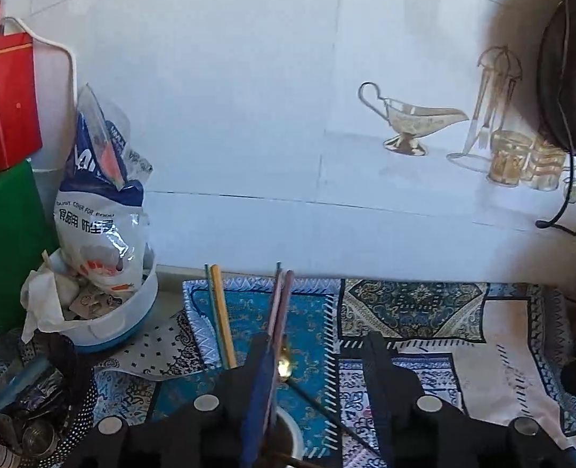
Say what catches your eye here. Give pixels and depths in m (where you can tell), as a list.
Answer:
- thin pink chopsticks (281, 300): 0.252 m
- gold metal spoon (285, 369)

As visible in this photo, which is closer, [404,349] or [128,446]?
[128,446]

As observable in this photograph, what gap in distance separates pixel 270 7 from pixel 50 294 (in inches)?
16.01

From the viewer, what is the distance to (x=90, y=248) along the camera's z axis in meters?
0.335

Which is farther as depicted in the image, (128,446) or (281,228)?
(281,228)

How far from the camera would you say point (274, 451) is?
0.236 metres

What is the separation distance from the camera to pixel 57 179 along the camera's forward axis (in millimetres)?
410

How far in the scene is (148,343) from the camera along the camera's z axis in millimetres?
403

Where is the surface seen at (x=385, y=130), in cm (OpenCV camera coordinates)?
(11.0, -12.2, 35.4)

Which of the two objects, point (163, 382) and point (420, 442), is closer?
point (420, 442)

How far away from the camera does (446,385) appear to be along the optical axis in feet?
1.214

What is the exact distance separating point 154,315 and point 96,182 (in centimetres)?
23.3

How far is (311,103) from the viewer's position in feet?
1.141

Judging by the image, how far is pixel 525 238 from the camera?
1.321ft

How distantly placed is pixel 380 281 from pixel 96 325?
0.383 metres

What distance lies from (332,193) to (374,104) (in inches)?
4.86

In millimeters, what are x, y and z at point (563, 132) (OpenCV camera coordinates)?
(317, -129, 270)

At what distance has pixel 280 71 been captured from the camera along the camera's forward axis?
33.1 centimetres
